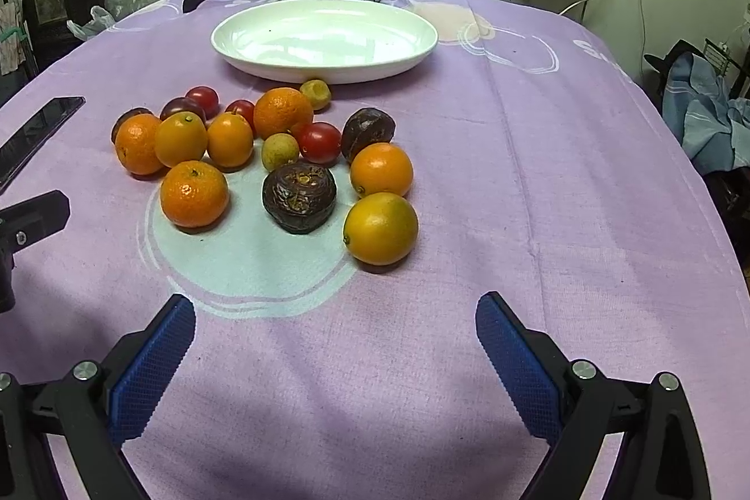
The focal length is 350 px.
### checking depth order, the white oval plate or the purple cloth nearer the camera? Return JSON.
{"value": "purple cloth"}

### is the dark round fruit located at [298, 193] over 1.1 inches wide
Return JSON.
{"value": true}

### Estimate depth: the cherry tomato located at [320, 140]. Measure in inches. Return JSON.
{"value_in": 9.3}

